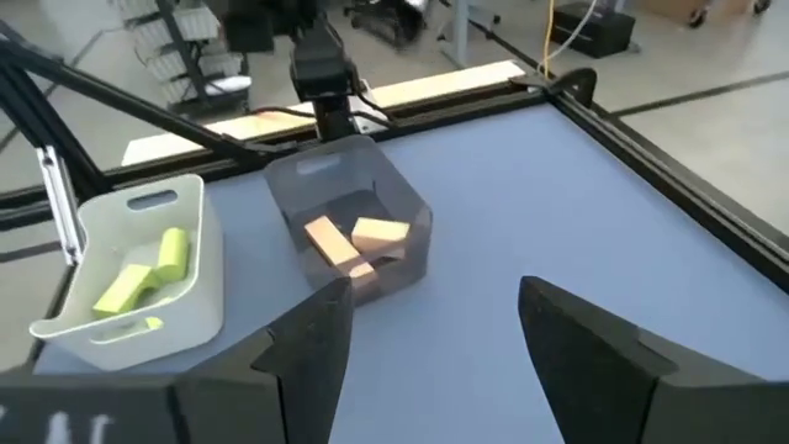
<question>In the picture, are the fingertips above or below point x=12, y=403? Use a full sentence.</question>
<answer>The fingertips appear above point x=12, y=403 in the picture.</answer>
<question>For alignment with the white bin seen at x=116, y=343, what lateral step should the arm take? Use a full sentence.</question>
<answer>The left/right displacement of the white bin seen at x=116, y=343 relative to the tool tip is 0.258 metres left.</answer>
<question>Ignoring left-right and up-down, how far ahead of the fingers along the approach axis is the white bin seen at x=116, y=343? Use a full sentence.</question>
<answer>Depth-wise, along the approach, the white bin seen at x=116, y=343 lies in front of the fingers by 0.193 metres.</answer>
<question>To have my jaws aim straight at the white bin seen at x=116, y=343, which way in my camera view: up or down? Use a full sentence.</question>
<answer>From the wrist cam's viewpoint, getting the tool on the white bin seen at x=116, y=343 means going down.</answer>
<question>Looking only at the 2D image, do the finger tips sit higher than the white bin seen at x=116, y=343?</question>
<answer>Yes.</answer>
